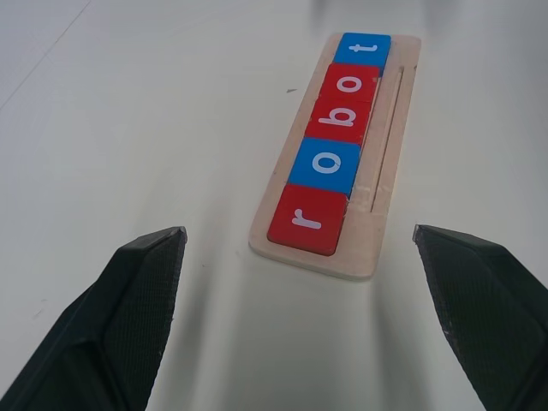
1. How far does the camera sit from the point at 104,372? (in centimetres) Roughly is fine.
approximately 6 cm
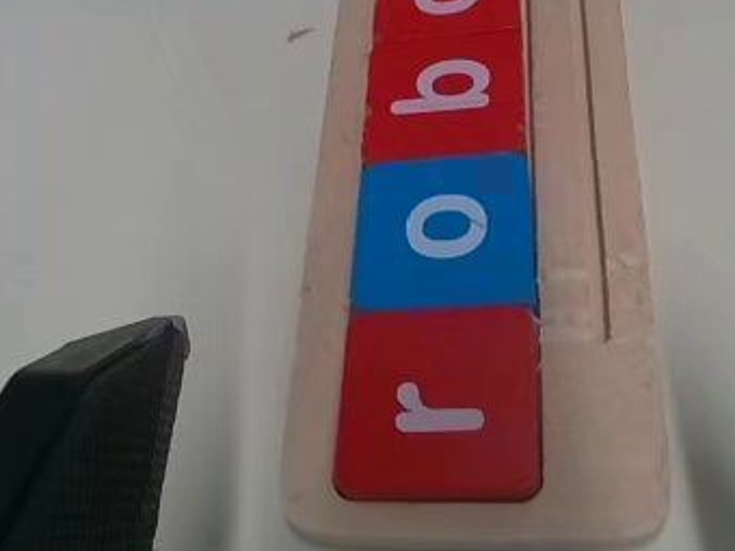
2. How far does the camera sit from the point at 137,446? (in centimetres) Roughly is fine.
approximately 9 cm
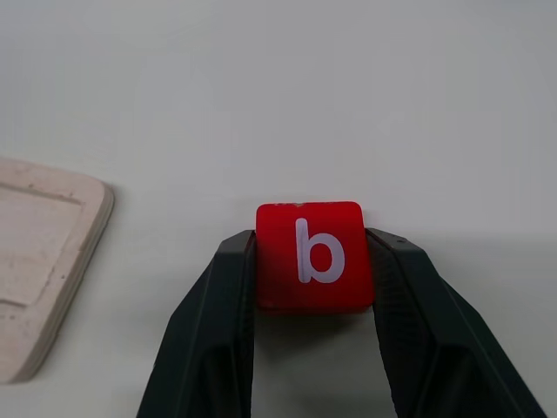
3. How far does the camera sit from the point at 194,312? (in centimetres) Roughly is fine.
approximately 6 cm
